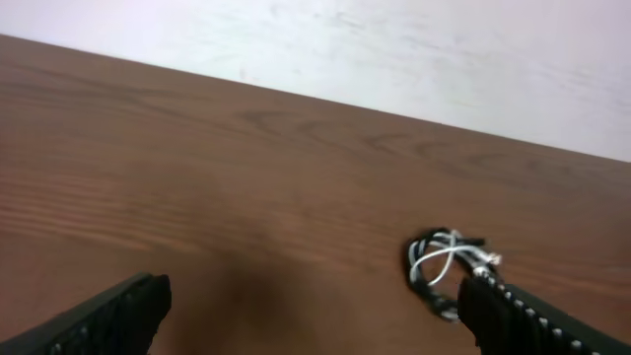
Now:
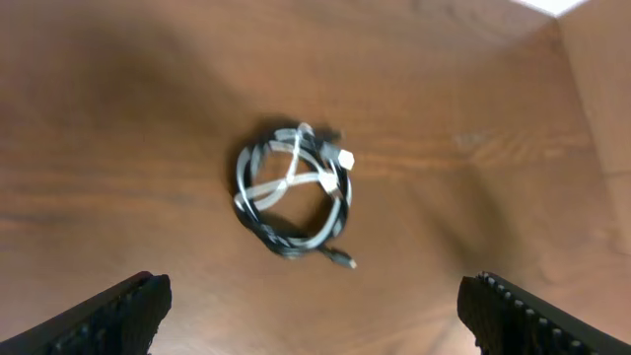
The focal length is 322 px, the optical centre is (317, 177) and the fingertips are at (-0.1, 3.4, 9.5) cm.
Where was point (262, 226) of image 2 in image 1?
[430, 292]
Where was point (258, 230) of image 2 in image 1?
[427, 294]
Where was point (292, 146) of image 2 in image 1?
[448, 246]
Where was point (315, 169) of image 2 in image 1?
[468, 263]
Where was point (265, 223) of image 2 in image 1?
[432, 290]
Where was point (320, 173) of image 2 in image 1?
[474, 265]
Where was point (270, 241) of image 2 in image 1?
[438, 304]
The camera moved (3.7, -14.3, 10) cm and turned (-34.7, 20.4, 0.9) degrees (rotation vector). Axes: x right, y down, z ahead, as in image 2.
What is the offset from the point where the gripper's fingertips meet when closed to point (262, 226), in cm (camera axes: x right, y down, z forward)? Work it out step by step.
Match in image 1: (430, 292)
Lens distortion: small
With the camera's turn undone = (430, 292) rotated by (34.7, -20.4, -0.9) degrees = (307, 87)
Parallax in y = 87 − 226 = -139 px
Pixels from centre = 87 − 177 = -90 px
Depth = (focal length × move down − pixels from centre × move ahead) / parallax = (322 × (-14.3) − (-90) × 10) / (-139) = (-4604.6 − (-900)) / (-139) = -3704.6 / (-139) = 26.7 cm
Right of the camera = (x − centre x) × depth / focal length = (262 − 317) × 26.7 / 322 = -4.6 cm
Down from the camera = (y − centre y) × depth / focal length = (226 − 177) × 26.7 / 322 = 4.1 cm
Offset = (right, down, depth) − fingertips = (-4.6, 4.1, 26.7) − (-0.1, 3.4, 9.5) = (-4.5, 0.7, 17.2) cm
If I closed now, would that point be between the fingertips? no
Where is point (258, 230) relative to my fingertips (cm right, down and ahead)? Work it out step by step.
Match in image 1: (427, 294)
Lens distortion: small
With the camera's turn undone = (427, 294) rotated by (34.7, -20.4, -0.9) degrees = (304, 89)
Parallax in y = 89 − 230 = -141 px
Pixels from centre = 89 − 177 = -88 px
Depth = (focal length × move down − pixels from centre × move ahead) / parallax = (322 × (-14.3) − (-88) × 10) / (-141) = (-4604.6 − (-880)) / (-141) = -3724.6 / (-141) = 26.4 cm
Right of the camera = (x − centre x) × depth / focal length = (258 − 317) × 26.4 / 322 = -4.8 cm
Down from the camera = (y − centre y) × depth / focal length = (230 − 177) × 26.4 / 322 = 4.3 cm
Offset = (right, down, depth) − fingertips = (-4.8, 4.3, 26.4) − (-0.1, 3.4, 9.5) = (-4.7, 0.9, 16.9) cm
If I closed now, would that point be between the fingertips? no
